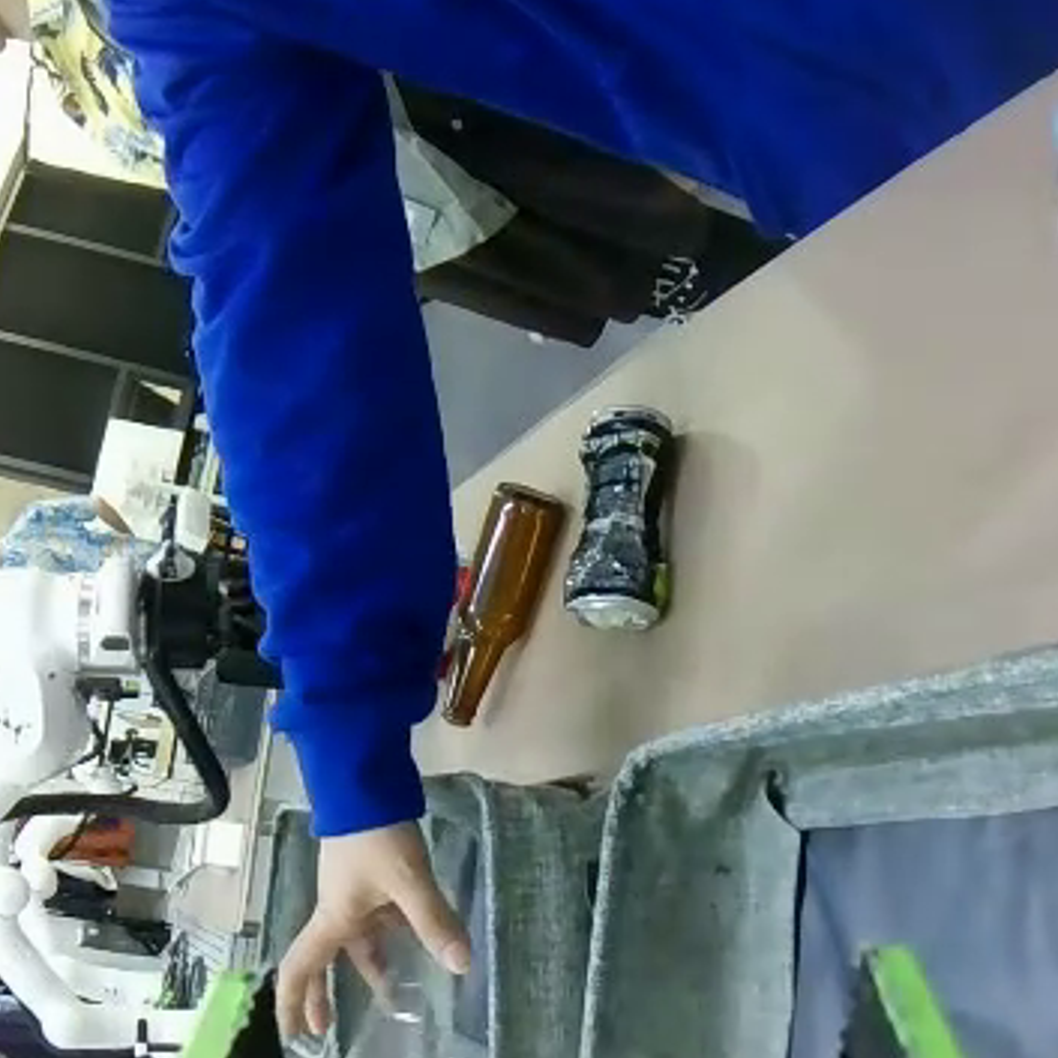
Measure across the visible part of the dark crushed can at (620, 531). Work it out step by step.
True span ≈ 13.5 cm
Edge pixels: (614, 627), (629, 408)
Span in pixels = √((629 − 614)² + (627 − 408)²) = 220 px
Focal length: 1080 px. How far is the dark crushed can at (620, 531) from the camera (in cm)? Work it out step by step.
Distance from the camera = focal length × true span / span in pixels = 1080 × 13.5 / 220 = 66.3 cm
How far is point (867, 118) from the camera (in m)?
0.50
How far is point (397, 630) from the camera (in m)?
0.56
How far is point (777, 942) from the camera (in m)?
0.48
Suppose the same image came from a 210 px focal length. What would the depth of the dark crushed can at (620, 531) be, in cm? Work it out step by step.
Distance from the camera = focal length × true span / span in pixels = 210 × 13.5 / 220 = 12.9 cm
